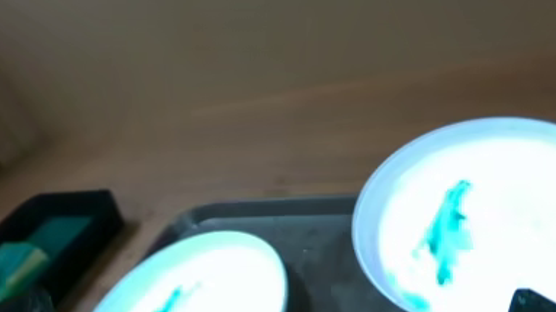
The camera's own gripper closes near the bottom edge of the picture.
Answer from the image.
- How much more must the gripper move forward for its fingers to be level with the back plate located at column 495, row 212?
A: 8.4 in
B: 17.4 in
C: 4.1 in
- A
- Sideways adjustment for the back plate located at column 495, row 212?
A: 6.0 in right
B: 6.0 in left
- A
